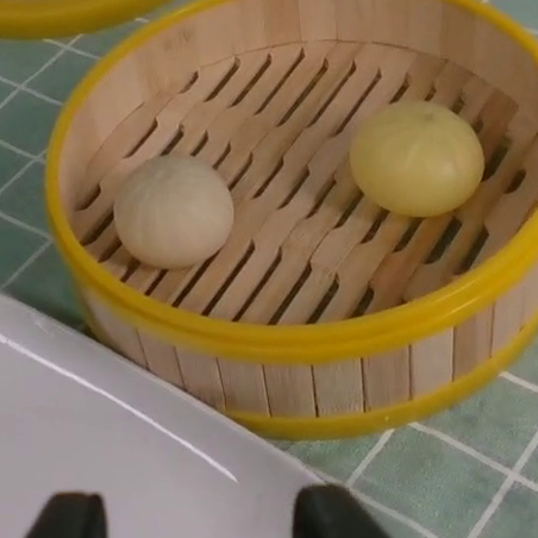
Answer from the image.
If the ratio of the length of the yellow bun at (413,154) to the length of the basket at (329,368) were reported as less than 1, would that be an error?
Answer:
no
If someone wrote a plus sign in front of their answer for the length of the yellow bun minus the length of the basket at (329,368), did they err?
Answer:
yes
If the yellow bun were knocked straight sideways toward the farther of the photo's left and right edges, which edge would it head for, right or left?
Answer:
left
